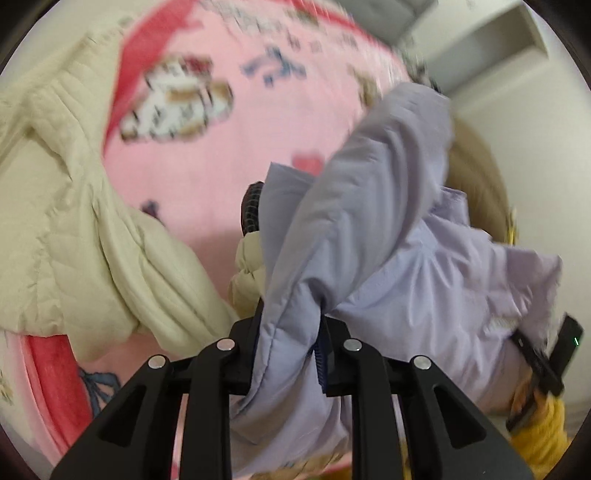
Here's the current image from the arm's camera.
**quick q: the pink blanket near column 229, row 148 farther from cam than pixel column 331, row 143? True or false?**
false

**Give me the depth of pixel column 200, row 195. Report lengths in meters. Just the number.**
0.237

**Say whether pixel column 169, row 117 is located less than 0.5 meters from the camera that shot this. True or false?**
true

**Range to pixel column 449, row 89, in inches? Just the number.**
92.9

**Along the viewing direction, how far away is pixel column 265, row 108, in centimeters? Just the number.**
31.0

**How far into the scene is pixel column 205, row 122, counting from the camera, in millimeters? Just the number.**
254

